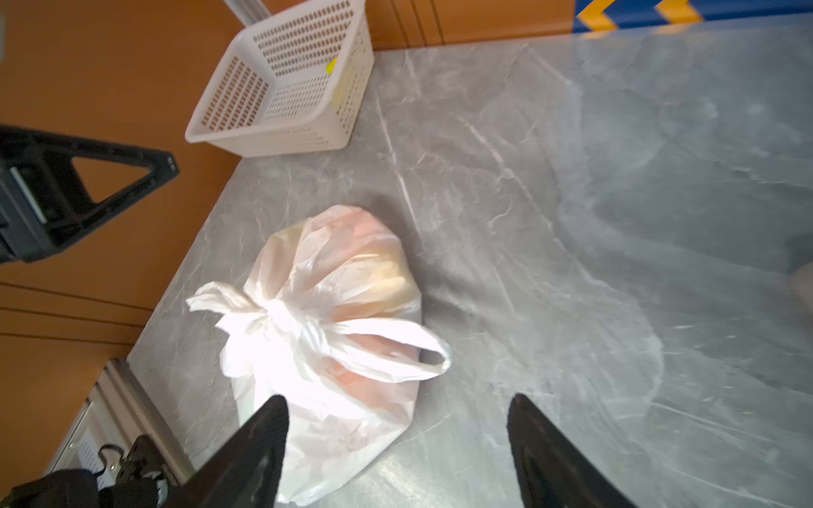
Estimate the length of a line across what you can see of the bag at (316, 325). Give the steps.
Actual size ≈ 24.9 cm
Edges: (274, 234), (377, 455)
Apparent size = √((377 − 274)² + (455 − 234)²) = 244 px
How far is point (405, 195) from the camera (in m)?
0.406
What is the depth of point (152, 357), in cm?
51.5
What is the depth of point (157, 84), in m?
0.528
